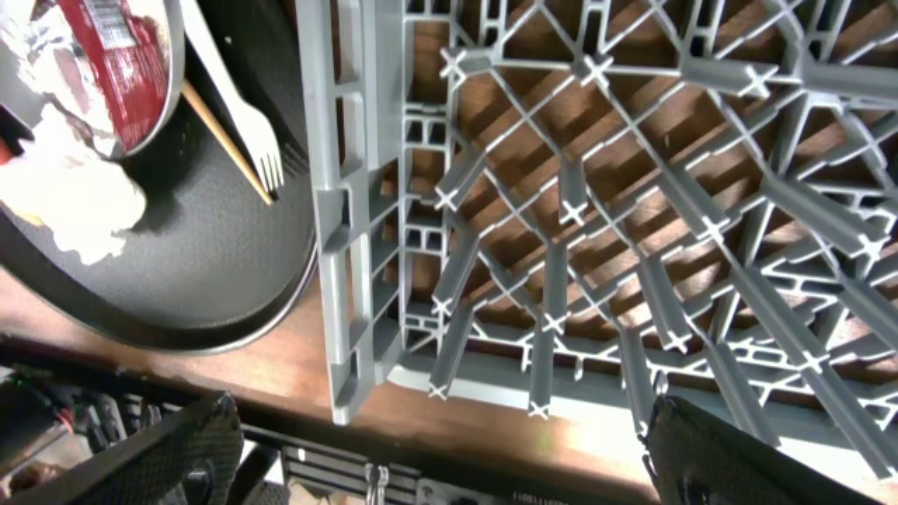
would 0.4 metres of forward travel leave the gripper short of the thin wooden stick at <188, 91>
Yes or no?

no

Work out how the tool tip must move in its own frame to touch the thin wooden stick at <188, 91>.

left by 170 millimetres, then up by 43 millimetres, then forward by 241 millimetres

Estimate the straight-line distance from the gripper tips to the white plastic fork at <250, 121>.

264 millimetres

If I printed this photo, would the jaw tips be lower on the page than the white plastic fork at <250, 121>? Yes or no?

yes

